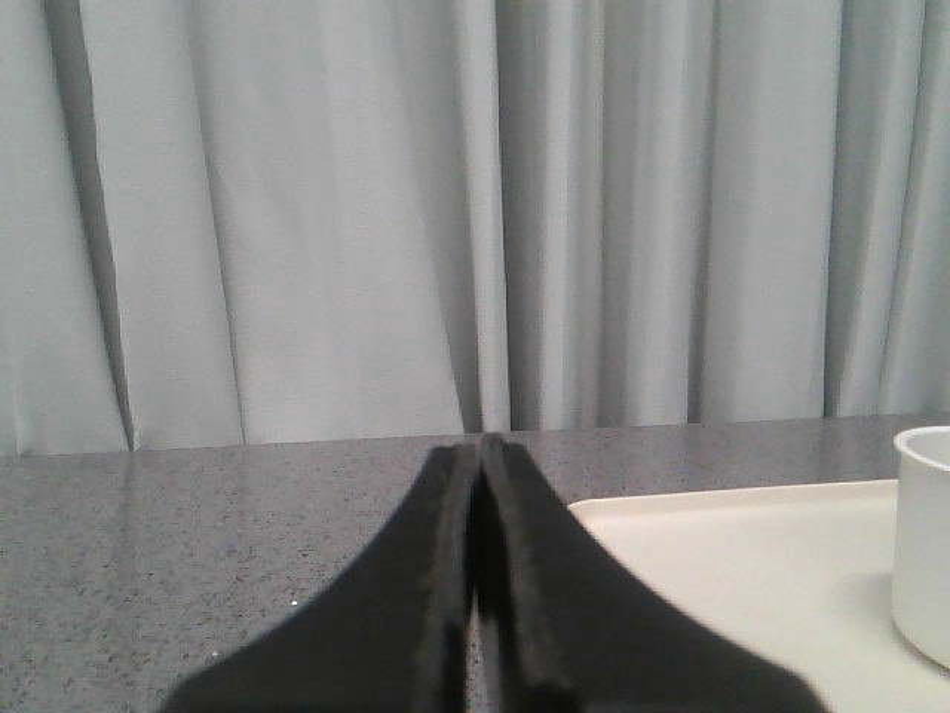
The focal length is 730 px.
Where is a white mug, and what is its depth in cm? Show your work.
Location: (922, 545)
Opposite edges: (921, 428), (921, 651)
Size in pixels = 651 - 428 = 223 px
Actual size ~ 9.6 cm
Distance from the camera = focal length * actual size / size in pixels = 730 * 9.6 / 223 = 31.4 cm
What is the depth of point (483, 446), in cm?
12.2
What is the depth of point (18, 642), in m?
0.33
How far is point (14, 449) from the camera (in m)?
0.60
